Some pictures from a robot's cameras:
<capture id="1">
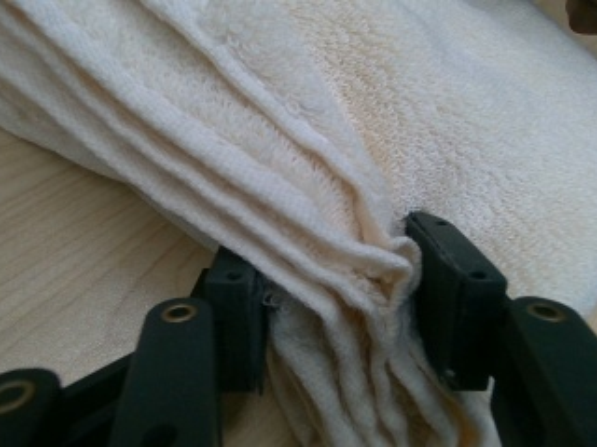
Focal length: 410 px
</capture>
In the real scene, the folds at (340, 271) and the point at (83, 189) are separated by 7.5 cm, point to point.
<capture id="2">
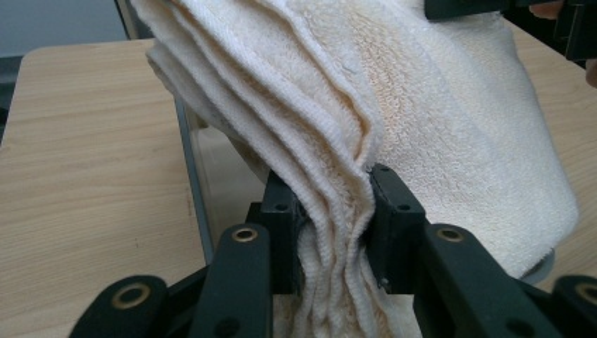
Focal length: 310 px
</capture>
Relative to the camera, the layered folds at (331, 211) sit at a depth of 8.6 cm.
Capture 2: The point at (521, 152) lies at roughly 15.0 cm from the camera.
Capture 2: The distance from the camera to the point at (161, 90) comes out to 35.3 cm.
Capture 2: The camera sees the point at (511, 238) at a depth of 11.9 cm.
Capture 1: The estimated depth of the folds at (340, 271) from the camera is 7.9 cm.
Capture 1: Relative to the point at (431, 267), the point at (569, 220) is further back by 3.2 cm.
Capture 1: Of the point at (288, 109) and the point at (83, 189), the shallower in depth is the point at (288, 109).
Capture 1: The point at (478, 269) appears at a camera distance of 7.1 cm.
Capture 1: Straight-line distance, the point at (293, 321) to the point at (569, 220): 8.3 cm.
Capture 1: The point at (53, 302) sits 9.4 cm from the camera.
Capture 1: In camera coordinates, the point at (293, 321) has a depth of 8.4 cm.
